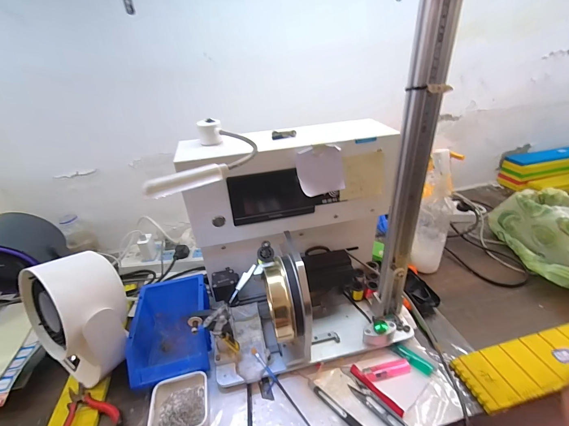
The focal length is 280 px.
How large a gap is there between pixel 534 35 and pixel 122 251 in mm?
1303

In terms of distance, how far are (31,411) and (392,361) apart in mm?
606

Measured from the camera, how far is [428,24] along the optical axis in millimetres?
308

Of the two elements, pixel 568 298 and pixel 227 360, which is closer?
pixel 227 360

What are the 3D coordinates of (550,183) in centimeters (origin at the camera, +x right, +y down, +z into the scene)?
(81.5, -9.2, 86.8)

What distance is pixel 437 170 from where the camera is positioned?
22.37 inches

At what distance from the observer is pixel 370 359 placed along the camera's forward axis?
48.7 cm

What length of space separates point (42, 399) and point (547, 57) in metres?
1.492

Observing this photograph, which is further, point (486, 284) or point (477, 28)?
point (477, 28)

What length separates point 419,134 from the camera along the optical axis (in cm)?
36.8

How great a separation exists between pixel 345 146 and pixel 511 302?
47.5 cm

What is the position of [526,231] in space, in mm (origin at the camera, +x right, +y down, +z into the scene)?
(581, 43, 679)

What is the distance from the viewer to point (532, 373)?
439mm

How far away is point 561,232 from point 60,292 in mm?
949

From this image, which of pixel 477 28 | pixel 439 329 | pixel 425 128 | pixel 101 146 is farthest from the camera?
pixel 477 28

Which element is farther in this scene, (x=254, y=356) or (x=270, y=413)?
(x=254, y=356)

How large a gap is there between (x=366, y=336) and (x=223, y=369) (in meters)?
0.249

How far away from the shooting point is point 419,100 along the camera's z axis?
34.6 centimetres

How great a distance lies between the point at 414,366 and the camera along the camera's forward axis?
47.0 centimetres

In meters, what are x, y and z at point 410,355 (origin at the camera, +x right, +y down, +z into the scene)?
(0.217, 0.245, 0.486)

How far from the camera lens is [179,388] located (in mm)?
465

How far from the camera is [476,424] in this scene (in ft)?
2.438

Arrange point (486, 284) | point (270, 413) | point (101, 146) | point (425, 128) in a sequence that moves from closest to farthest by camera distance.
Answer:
1. point (425, 128)
2. point (270, 413)
3. point (486, 284)
4. point (101, 146)
